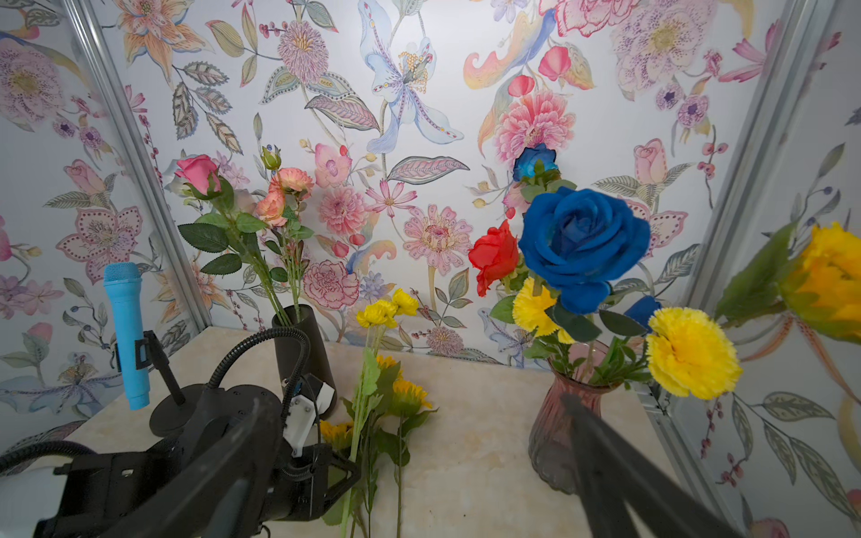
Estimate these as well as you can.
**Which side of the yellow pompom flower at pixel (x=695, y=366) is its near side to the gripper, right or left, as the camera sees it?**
left

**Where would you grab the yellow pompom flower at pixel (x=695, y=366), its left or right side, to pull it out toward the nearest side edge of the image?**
right

